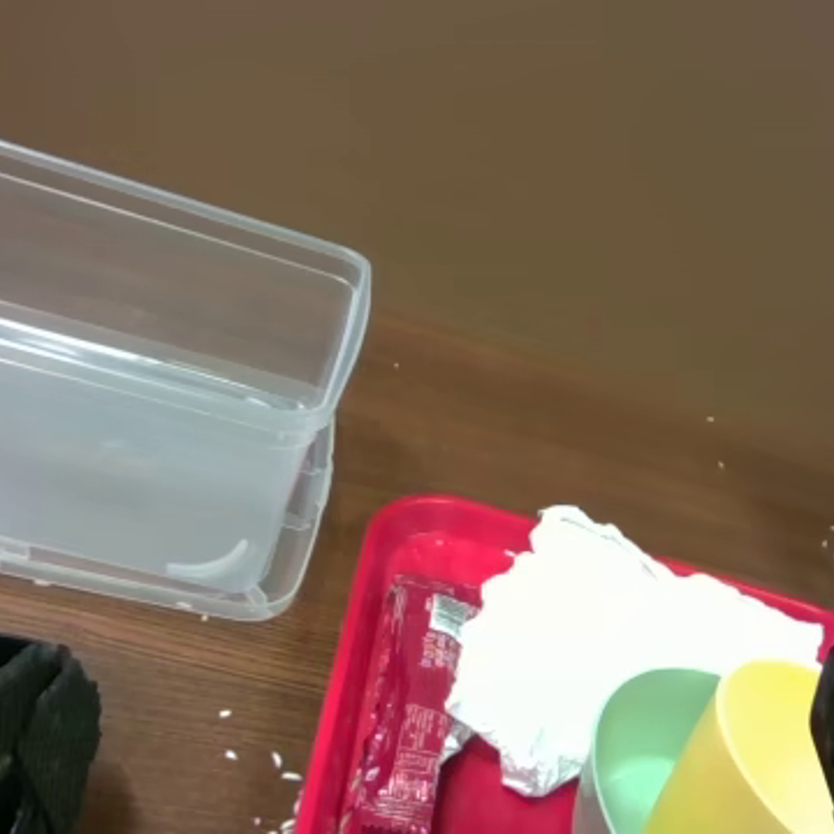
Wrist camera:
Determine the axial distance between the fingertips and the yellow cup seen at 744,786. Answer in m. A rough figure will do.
That'd be 0.07 meters.
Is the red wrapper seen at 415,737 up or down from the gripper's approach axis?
To aim directly at the red wrapper seen at 415,737, the end effector must shift, in its own frame, down.
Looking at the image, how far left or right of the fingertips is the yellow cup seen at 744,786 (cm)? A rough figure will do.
Around 8 centimeters right.
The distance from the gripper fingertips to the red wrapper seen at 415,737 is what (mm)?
About 192 millimeters from the red wrapper seen at 415,737.
